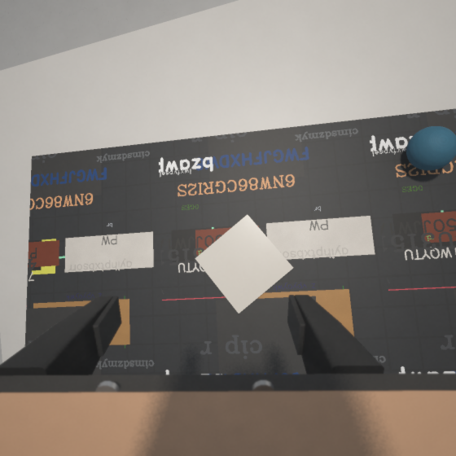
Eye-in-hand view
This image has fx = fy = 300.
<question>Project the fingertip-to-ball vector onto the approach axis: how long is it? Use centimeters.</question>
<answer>The approach depth from the fingertips to the ball is about 17.1 cm.</answer>
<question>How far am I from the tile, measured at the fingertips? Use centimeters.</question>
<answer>From the end effector fingertips to the tile it is 19.2 cm.</answer>
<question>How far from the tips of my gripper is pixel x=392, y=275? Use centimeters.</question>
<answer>Straight-line range from the fingertips to pixel x=392, y=275: 24.0 cm.</answer>
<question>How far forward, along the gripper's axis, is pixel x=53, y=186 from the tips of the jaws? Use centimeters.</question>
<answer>Projected onto the approach axis, the distance from the fingertips to pixel x=53, y=186 comes to 24.5 cm.</answer>
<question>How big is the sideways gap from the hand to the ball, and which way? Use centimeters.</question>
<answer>The left/right gap between the gripper fingers and the ball measures 18.6 cm to the right.</answer>
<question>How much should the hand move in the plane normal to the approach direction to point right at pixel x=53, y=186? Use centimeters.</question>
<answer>For a straight-on approach to pixel x=53, y=186, shift the end effector 19.4 cm to the left and 0.4 cm up.</answer>
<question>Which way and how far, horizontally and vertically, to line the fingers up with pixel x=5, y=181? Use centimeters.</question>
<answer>Lining the jaws up with pixel x=5, y=181 requires a translation of 25.9 cm to the left and 0.7 cm up.</answer>
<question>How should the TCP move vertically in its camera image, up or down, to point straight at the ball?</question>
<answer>The gripper, to aim squarely at the ball, must move in the image up.</answer>
